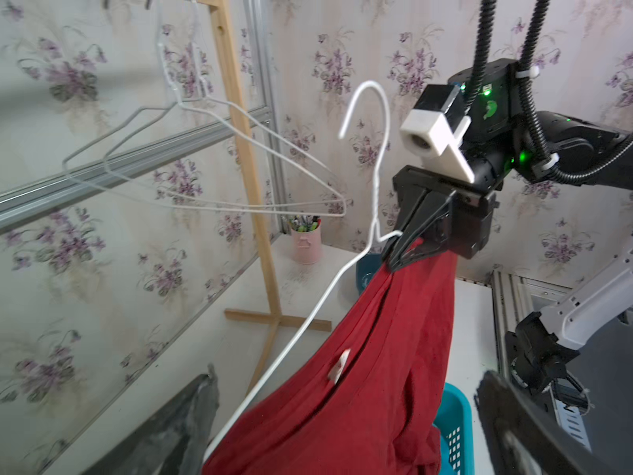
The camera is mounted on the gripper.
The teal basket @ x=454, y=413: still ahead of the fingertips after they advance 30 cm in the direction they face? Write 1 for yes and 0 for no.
0

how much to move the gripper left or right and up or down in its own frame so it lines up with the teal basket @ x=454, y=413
17.1 cm right, 34.7 cm down

